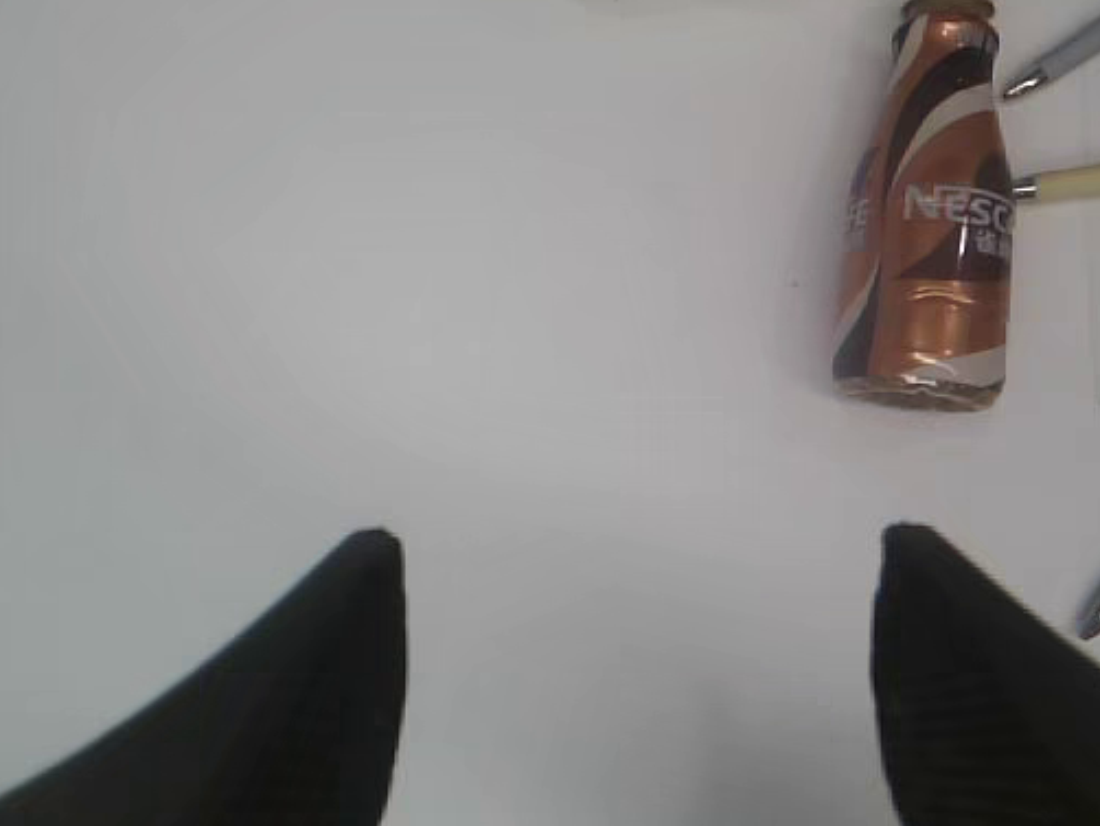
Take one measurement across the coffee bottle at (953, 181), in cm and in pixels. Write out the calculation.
Real span ~ 5.2 cm
Edges: (856, 174), (1013, 186)
Apparent span = sqrt((1013 - 856)**2 + (186 - 174)**2) = 157 px
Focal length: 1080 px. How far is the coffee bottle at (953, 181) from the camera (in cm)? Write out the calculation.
Depth = focal length * real span / apparent span = 1080 * 5.2 / 157 = 35.8 cm
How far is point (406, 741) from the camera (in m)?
0.381
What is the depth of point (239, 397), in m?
0.400
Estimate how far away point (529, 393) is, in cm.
40.1
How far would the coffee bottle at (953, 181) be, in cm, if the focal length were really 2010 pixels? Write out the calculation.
Depth = focal length * real span / apparent span = 2010 * 5.2 / 157 = 66.6 cm
